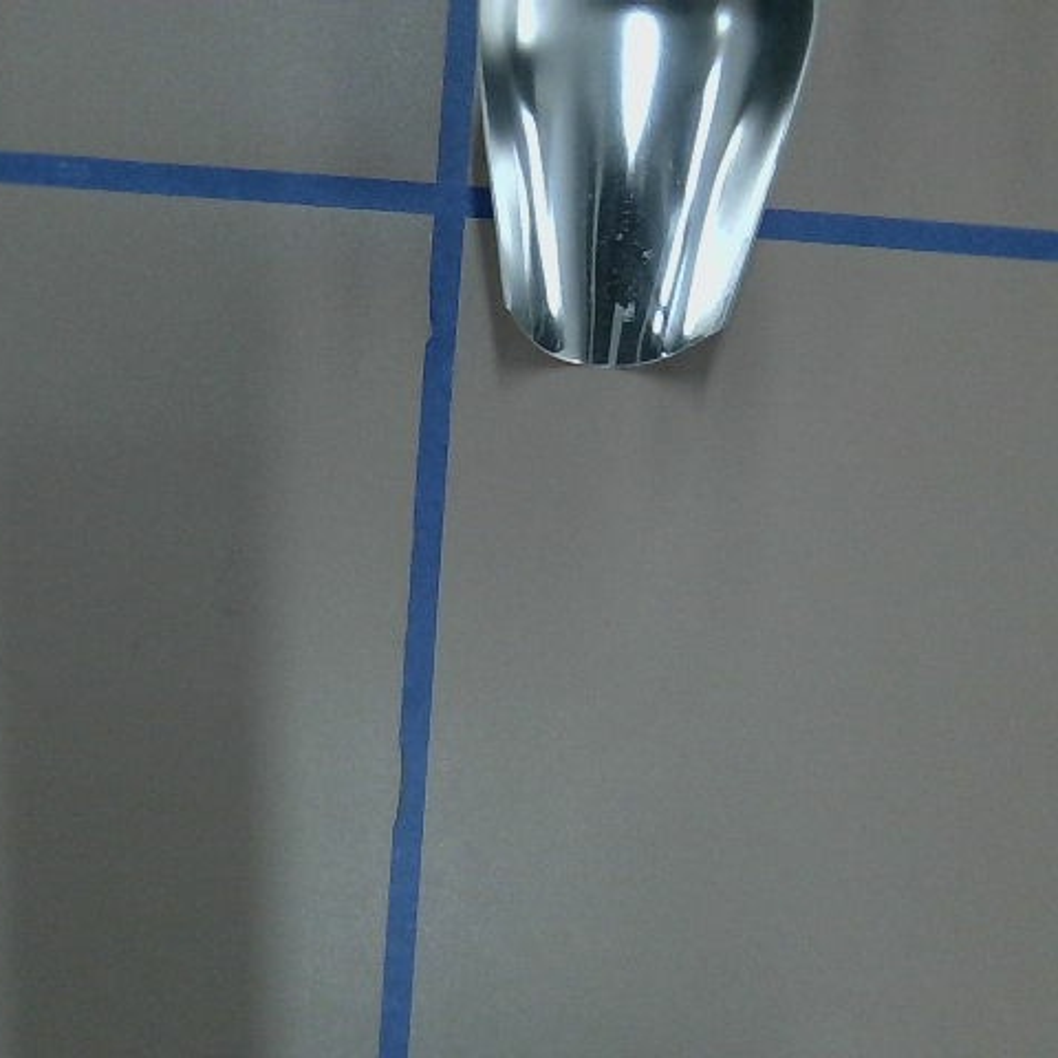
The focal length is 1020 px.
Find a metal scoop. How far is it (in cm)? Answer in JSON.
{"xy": [633, 115], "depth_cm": 29.8}
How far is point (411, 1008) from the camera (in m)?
0.344
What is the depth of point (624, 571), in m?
0.337
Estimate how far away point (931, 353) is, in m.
0.337
